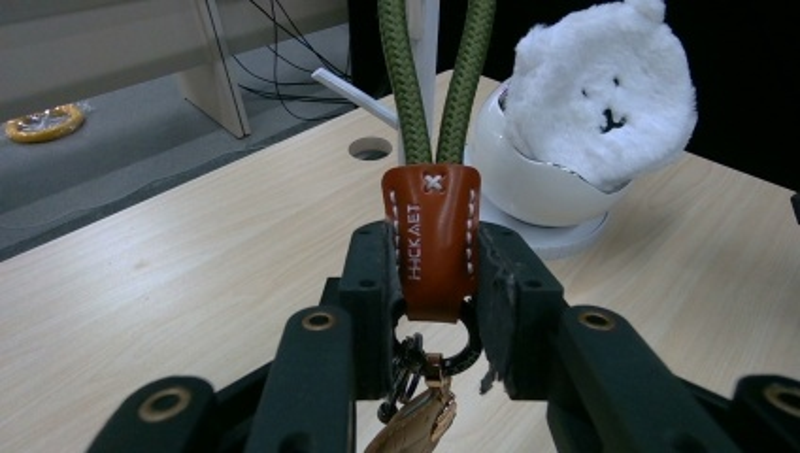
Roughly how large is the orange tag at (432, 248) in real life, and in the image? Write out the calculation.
Actual size ≈ 3.6 cm
Edges: (432, 165), (432, 319)
Apparent size = 319 - 165 = 154 px
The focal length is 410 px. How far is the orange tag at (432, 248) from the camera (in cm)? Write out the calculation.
Distance = focal length * actual size / apparent size = 410 * 3.6 / 154 = 9.6 cm
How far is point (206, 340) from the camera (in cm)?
28.4
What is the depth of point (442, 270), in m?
0.10
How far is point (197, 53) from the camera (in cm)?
147.6
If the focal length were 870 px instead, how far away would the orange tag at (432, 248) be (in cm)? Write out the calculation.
Distance = focal length * actual size / apparent size = 870 * 3.6 / 154 = 20.3 cm
